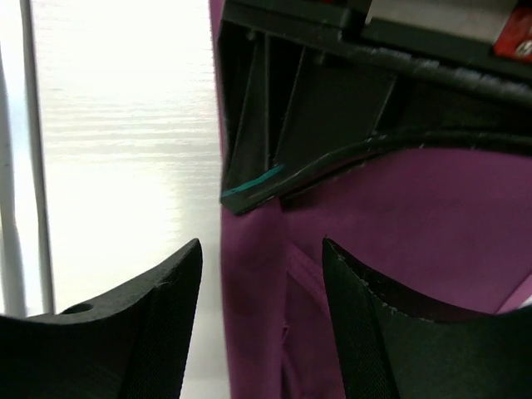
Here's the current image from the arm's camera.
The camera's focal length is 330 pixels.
### Robot, is the cloth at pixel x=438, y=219 under 5 centimeters from your finger tips?
A: Yes B: No
B: No

